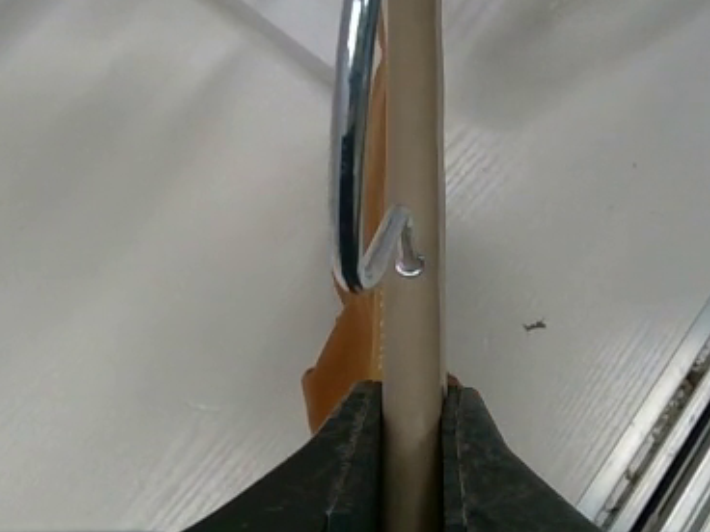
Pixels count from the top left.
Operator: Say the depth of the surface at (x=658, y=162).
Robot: That's 42.8 centimeters.
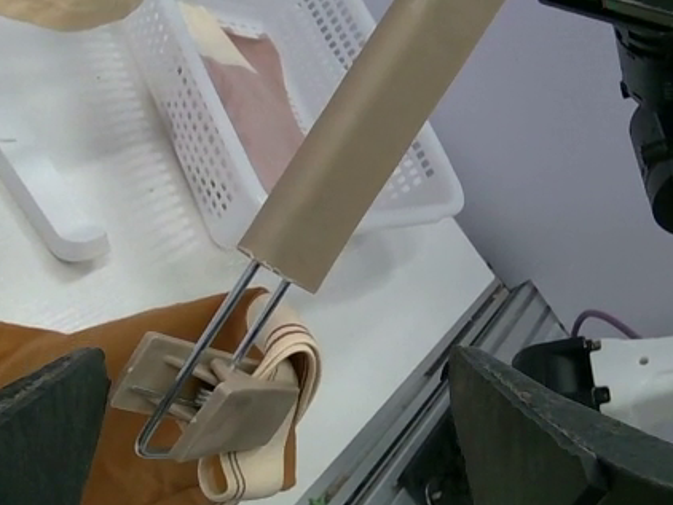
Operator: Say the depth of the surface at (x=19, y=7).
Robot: That's 30.0 centimeters.
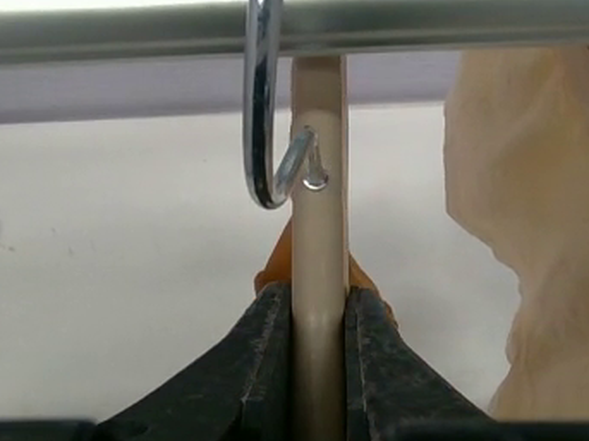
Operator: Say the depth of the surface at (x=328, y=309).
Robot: That's 12.4 centimeters.
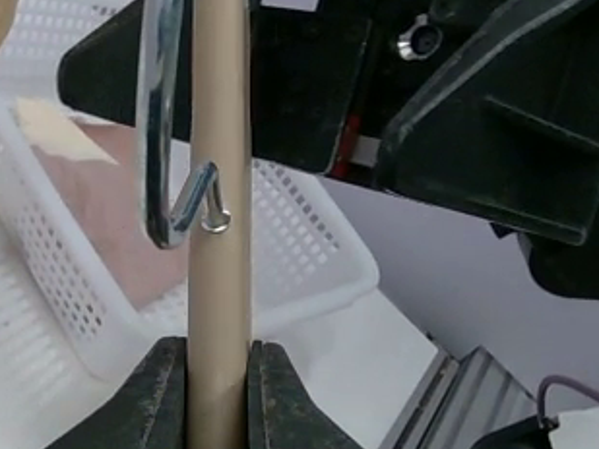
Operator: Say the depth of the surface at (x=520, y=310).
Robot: That's 80.5 centimeters.
